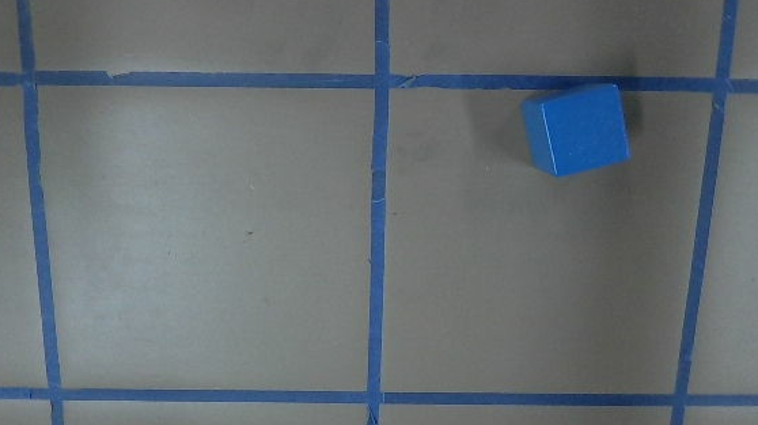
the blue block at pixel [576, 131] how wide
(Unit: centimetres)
6.1 centimeters
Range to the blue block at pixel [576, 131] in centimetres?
Close to 39.7 centimeters.
